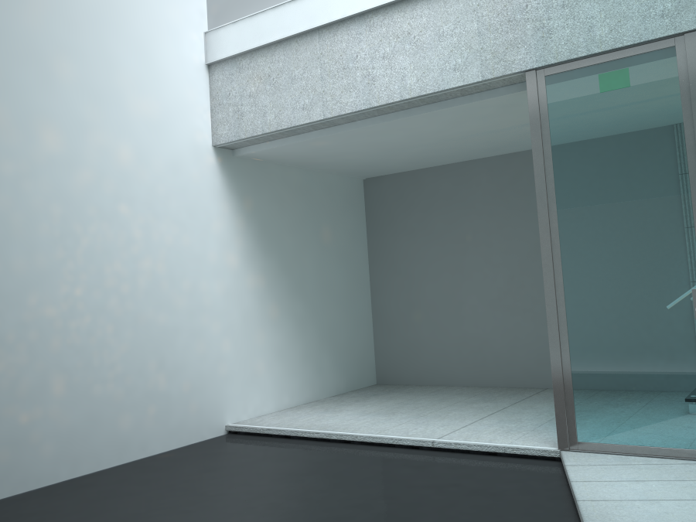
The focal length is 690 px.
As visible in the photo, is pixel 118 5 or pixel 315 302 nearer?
pixel 118 5

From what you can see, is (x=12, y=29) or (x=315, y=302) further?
(x=315, y=302)

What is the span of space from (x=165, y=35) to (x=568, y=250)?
3140mm

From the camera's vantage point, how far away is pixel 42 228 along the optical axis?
3.97 m

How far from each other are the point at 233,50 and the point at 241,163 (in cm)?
87

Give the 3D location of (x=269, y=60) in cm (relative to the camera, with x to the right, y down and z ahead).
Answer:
(-55, -141, 478)

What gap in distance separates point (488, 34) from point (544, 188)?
3.10ft

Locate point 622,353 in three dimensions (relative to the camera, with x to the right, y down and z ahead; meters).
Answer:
(1.39, 0.46, 3.44)

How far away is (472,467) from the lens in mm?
3630

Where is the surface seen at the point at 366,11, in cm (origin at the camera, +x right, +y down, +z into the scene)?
(12, -159, 429)

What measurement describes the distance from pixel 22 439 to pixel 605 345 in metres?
3.14

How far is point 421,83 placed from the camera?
407cm

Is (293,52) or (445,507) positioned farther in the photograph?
(293,52)

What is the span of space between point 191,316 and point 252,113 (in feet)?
4.91

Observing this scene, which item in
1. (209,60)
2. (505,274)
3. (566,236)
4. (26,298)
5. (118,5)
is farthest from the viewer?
(505,274)

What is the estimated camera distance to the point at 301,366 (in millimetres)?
5752

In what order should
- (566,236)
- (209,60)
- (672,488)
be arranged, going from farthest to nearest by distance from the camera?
(209,60), (566,236), (672,488)

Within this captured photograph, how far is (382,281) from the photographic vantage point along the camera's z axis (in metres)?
6.61

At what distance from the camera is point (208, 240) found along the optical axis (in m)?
5.01

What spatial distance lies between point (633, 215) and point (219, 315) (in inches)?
116

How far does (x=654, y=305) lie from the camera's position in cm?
335

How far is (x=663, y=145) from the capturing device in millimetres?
3325

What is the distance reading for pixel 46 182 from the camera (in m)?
4.00
